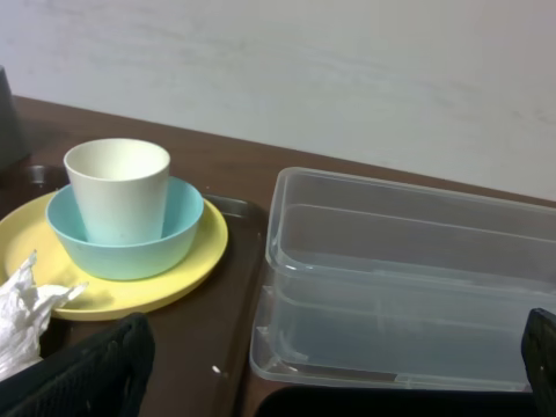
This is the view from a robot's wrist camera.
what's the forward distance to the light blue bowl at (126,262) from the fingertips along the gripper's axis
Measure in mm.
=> About 174 millimeters.
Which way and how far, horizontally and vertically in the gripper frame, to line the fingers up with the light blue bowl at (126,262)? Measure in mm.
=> 159 millimeters left, then 89 millimeters down.
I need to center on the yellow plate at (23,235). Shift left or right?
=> Left.
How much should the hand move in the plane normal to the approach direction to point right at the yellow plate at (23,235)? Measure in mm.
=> 258 millimeters left, then 80 millimeters down.
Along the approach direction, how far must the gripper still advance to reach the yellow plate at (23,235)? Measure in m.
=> About 0.200 meters.
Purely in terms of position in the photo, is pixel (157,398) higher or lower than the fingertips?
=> Lower.
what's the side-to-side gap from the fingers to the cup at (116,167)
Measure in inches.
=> 7.2 inches left.
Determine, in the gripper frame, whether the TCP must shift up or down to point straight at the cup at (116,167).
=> Down.
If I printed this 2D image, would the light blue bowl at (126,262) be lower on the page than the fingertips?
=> No.
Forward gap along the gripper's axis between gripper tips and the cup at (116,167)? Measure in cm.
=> About 22.7 centimeters.
